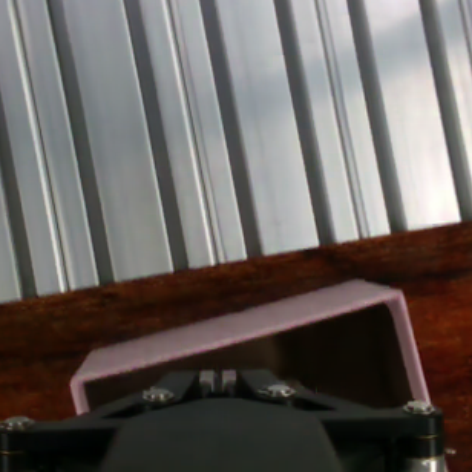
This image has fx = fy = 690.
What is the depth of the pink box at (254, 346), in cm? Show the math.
Real size ≈ 15.8 cm
Edge pixels: (96, 349), (415, 343)
Apparent size = √((415 − 96)² + (349 − 343)²) = 319 px
Distance from the camera = focal length × real size ÷ apparent size = 690 × 15.8 ÷ 319 = 34.2 cm
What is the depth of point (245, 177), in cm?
37.4
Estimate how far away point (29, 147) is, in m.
0.365
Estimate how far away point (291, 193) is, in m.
0.376
